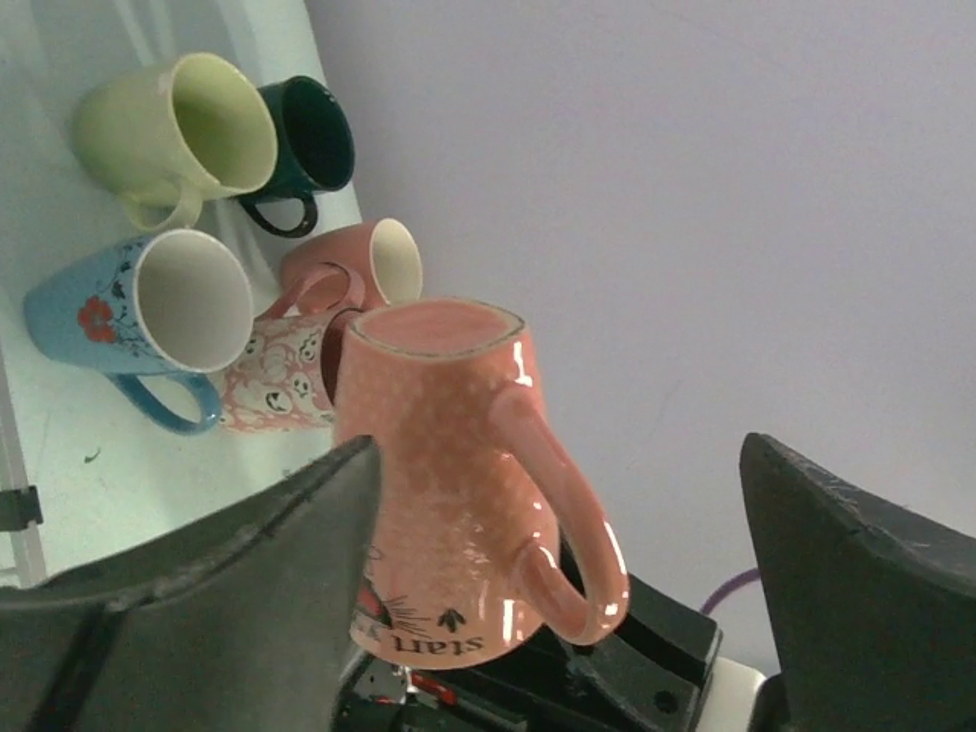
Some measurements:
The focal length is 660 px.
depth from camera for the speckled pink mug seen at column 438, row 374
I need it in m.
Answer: About 0.157m
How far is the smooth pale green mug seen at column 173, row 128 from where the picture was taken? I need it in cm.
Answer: About 38.6cm
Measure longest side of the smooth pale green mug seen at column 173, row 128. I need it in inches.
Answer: About 4.7in
